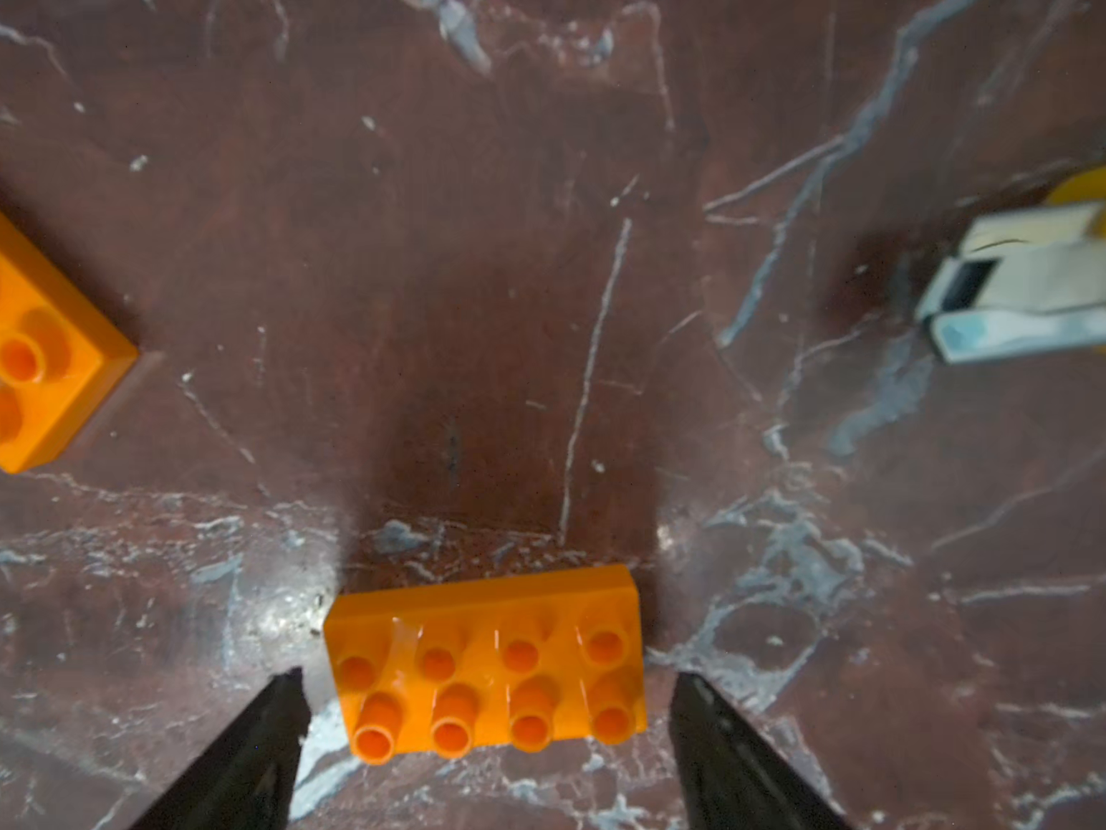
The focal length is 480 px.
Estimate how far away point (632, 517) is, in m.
0.101
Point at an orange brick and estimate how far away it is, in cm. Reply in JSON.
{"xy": [493, 661], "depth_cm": 9.4}
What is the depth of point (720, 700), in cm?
8.2
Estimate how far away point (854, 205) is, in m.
0.086
